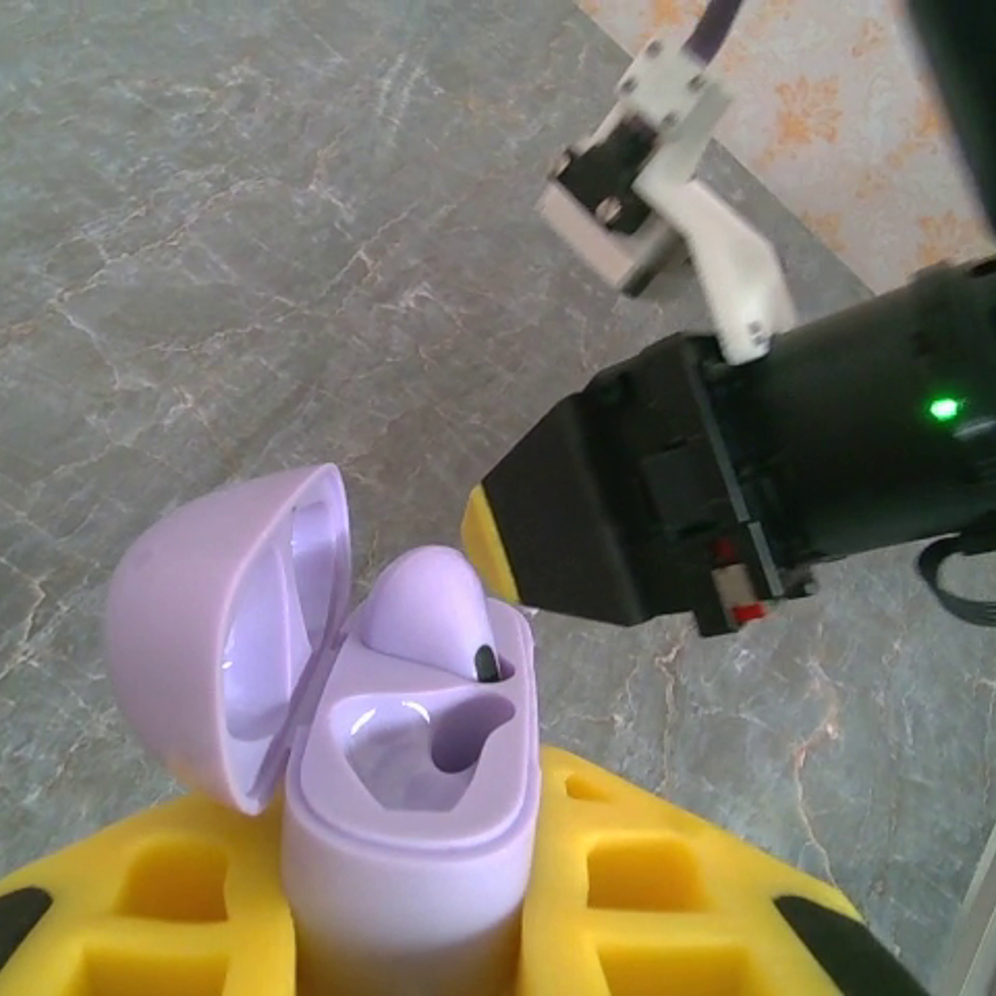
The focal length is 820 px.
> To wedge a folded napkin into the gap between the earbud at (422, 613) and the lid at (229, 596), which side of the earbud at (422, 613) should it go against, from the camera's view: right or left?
left
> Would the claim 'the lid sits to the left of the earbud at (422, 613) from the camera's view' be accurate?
yes
